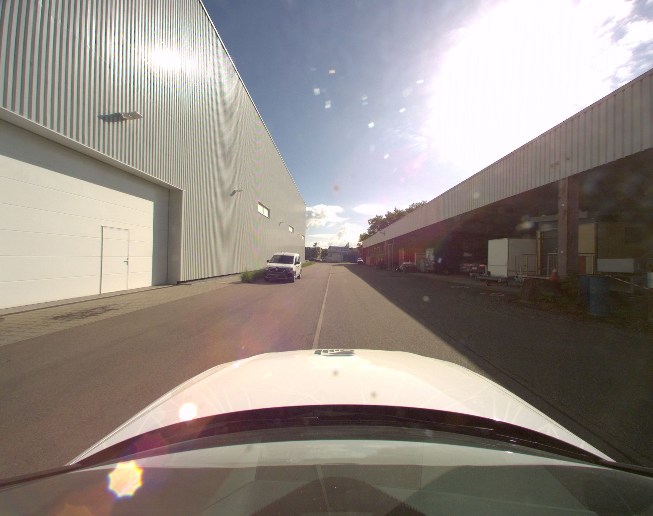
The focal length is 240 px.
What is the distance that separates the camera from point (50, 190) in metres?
6.71

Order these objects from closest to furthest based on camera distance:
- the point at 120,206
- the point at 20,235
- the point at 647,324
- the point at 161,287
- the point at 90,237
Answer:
the point at 647,324 → the point at 20,235 → the point at 90,237 → the point at 120,206 → the point at 161,287

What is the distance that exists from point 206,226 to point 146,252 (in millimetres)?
3835

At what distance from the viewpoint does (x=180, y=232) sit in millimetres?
11428

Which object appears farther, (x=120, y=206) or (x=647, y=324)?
(x=120, y=206)

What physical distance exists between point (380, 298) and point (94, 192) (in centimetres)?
1017

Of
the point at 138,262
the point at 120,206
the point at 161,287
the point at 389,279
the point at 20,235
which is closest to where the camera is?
the point at 20,235

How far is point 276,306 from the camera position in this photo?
7.47 m

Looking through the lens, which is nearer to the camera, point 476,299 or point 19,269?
point 19,269

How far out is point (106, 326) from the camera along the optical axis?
16.0 feet

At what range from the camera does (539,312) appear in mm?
6347

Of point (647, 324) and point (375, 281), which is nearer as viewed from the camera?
point (647, 324)

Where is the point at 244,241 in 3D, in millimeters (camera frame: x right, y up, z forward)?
(-6906, 1215, 19487)

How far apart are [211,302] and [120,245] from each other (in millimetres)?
4475

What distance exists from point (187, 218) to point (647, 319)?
1578 centimetres

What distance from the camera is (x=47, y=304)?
651cm

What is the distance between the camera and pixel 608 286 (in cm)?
688

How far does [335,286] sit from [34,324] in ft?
34.5

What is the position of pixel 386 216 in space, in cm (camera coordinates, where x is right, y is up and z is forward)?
(1527, 1103, 6759)

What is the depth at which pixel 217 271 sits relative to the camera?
15.1m

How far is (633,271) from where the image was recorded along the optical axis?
6.21 m

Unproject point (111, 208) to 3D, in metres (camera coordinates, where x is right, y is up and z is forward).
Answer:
(-7.66, 1.67, 8.52)

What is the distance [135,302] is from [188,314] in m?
2.44
